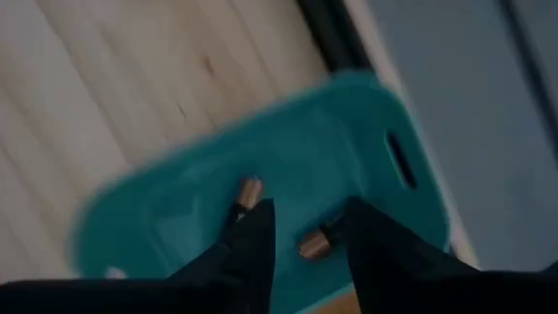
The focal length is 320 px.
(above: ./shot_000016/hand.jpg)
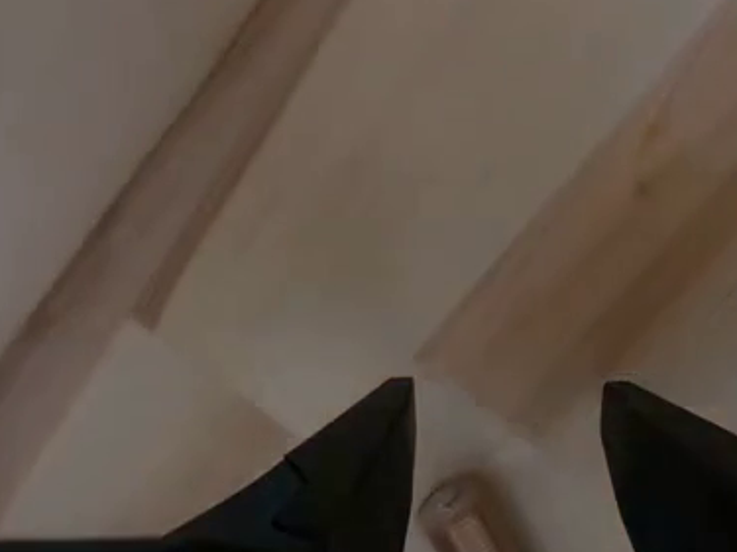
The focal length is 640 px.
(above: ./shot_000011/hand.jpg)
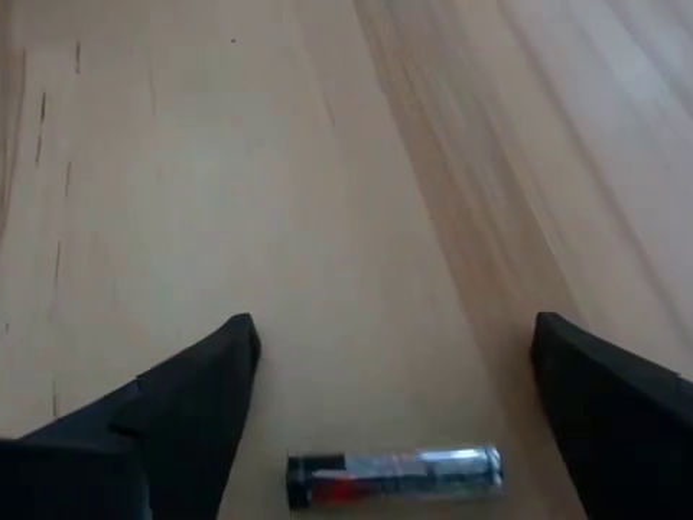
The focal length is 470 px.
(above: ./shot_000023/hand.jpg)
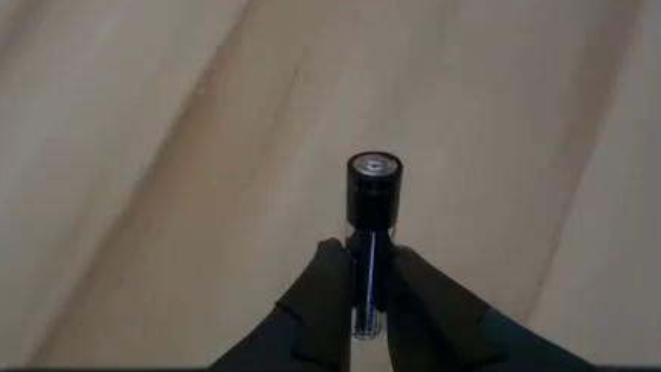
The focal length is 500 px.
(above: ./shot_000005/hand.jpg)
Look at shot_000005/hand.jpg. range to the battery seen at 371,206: 9.2 centimetres
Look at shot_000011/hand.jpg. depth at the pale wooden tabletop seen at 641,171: 9.7 centimetres
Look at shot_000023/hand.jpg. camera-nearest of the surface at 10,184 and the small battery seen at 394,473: the small battery seen at 394,473
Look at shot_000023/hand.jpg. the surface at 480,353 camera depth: 8.5 centimetres
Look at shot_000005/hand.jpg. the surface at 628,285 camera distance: 16.5 centimetres
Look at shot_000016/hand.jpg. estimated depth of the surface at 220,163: 19.1 centimetres
